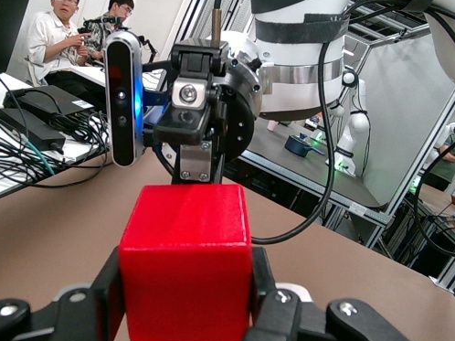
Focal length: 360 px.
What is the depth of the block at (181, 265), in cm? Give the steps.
Real span ≈ 4.5 cm
Edge pixels: (120, 265), (251, 265)
Span in the image = 251 − 120 = 131 px
Depth = focal length × real span / span in the image = 360 × 4.5 / 131 = 12.4 cm
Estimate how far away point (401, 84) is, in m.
2.46
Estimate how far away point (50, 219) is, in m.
0.66
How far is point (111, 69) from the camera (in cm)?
23.2
